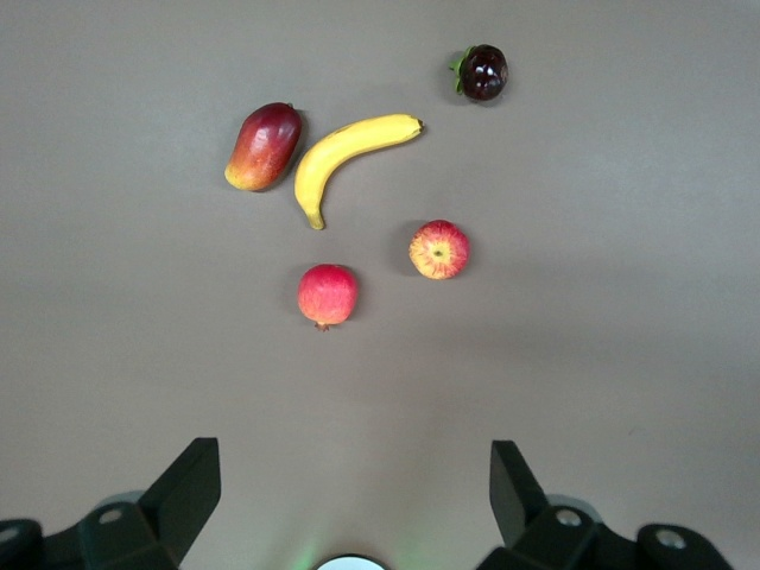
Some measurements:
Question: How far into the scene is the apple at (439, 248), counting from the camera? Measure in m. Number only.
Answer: 0.560

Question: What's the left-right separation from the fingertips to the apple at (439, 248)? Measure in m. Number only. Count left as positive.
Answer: -0.078

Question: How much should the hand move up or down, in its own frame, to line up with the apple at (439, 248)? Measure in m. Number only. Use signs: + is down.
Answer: -0.077

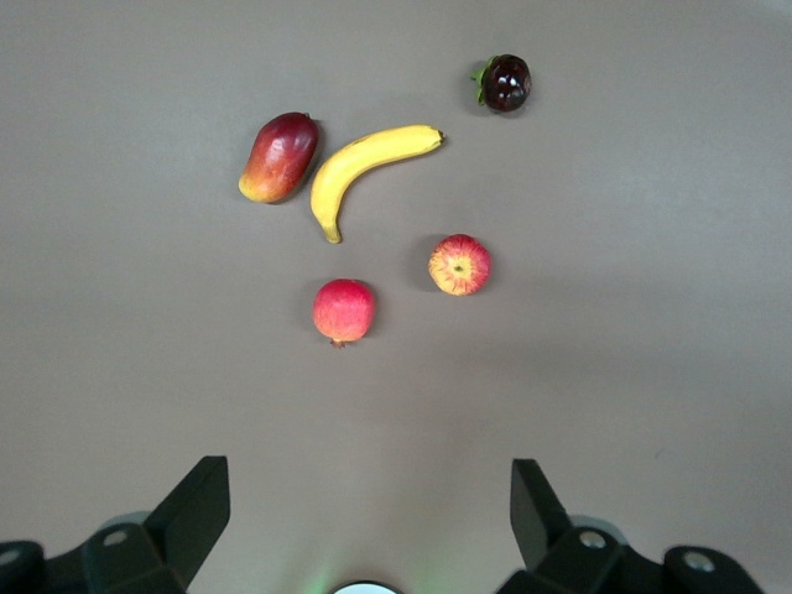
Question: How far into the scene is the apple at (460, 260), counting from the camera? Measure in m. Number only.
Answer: 0.565

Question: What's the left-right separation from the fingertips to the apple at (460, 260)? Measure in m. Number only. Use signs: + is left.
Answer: -0.081

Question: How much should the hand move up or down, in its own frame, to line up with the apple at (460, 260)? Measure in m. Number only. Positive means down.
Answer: -0.076

